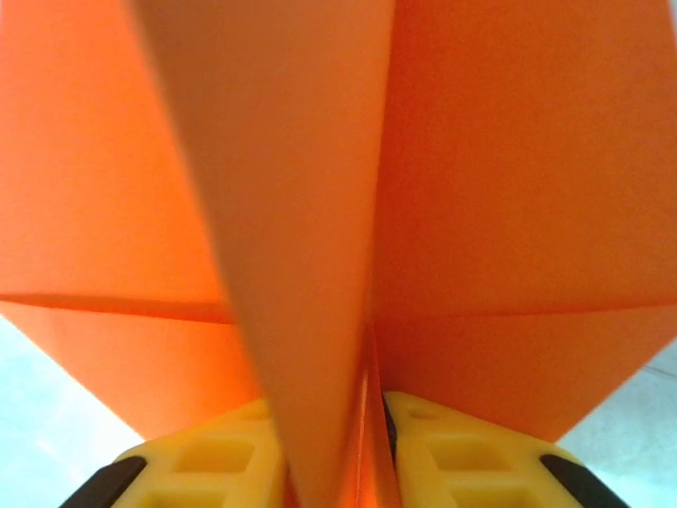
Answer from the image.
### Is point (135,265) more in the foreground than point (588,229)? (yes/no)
no

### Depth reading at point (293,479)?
The range from the camera to point (293,479) is 0.066 metres.

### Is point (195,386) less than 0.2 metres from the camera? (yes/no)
yes

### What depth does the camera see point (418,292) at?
The depth of point (418,292) is 0.086 metres.

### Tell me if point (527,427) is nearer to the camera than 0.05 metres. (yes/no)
no

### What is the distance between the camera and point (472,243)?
The camera's distance to point (472,243) comes out to 0.081 metres.

